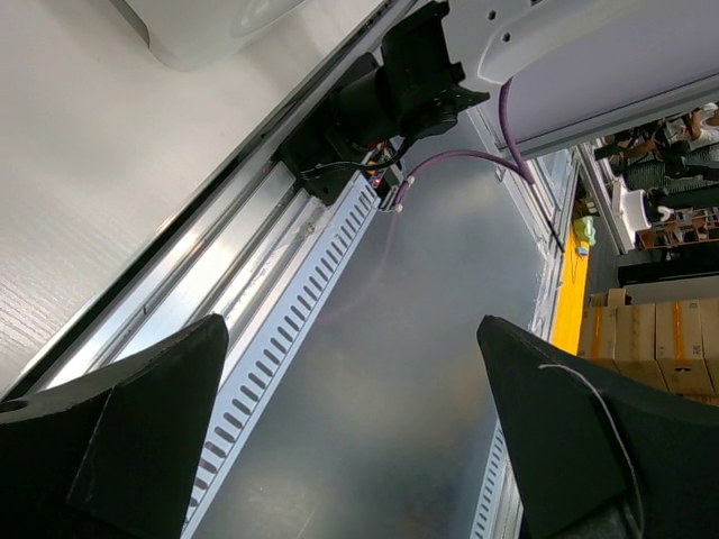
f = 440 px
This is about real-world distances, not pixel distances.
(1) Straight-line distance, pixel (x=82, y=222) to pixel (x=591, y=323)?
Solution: My estimate is 377.4 cm.
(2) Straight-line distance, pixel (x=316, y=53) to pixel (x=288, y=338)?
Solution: My estimate is 28.3 cm.
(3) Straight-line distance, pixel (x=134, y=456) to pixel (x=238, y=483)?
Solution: My estimate is 24.6 cm.
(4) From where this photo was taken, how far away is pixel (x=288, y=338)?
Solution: Depth: 35.5 cm.
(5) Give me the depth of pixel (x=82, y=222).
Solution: Around 25.9 cm.
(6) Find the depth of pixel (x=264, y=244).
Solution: About 35.1 cm from the camera.
